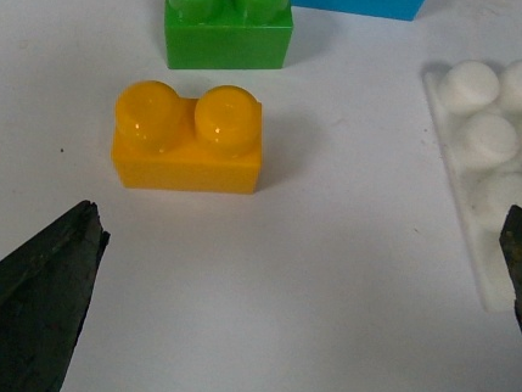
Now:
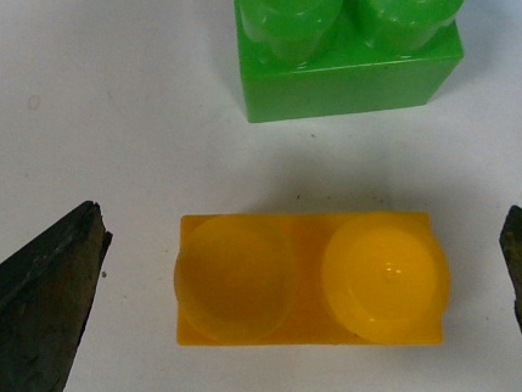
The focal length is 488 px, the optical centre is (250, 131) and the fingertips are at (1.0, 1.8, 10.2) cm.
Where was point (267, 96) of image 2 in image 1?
[180, 45]
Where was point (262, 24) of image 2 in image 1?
out of view
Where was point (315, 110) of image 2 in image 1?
[210, 62]
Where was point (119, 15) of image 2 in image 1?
out of view
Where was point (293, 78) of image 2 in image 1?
[195, 31]
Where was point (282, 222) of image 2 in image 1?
[178, 95]
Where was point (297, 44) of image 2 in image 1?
[197, 8]
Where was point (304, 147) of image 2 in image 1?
[202, 84]
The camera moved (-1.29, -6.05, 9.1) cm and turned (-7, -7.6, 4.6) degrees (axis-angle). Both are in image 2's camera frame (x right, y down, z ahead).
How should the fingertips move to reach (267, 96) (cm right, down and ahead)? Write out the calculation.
Same point in image 1: (180, 45)
Lens distortion: small
Without the rotation = (180, 45) rotated by (7, 7.6, -4.6) degrees = (235, -13)
Parallax in y = -13 - 96 = -109 px
Pixels from centre = -13 - 131 = -144 px
Depth = (focal length * move down - pixels from centre * move ahead) / parallax = (488 * (-6.05) - (-144) * 9.1) / (-109) = (-2952.4 - (-1310.4)) / (-109) = -1642 / (-109) = 15.1 cm
Right of the camera = (x - centre x) * depth / focal length = (267 - 250) * 15.1 / 488 = 0.5 cm
Down from the camera = (y - centre y) * depth / focal length = (96 - 131) * 15.1 / 488 = -1.1 cm
From the fingertips = (right, down, depth) - fingertips = (0.5, -1.1, 15.1) - (1.0, 1.8, 10.2) = (-0.5, -2.9, 4.9) cm
Is that point where the fingertips would close? no
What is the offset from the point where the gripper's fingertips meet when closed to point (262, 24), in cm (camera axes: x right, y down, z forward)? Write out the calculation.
Same point in image 1: out of view, so can't triangulate
Depth by eye ~ 12.2 cm
Right of the camera = (x - centre x) * depth / focal length = (262 - 250) * 12.2 / 488 = 0.3 cm
Down from the camera = (y - centre y) * depth / focal length = (24 - 131) * 12.2 / 488 = -2.7 cm
From the fingertips = (right, down, depth) - fingertips = (0.3, -2.7, 12.2) - (1.0, 1.8, 10.2) = (-0.7, -4.5, 2.0) cm
Is that point where the fingertips would close? no
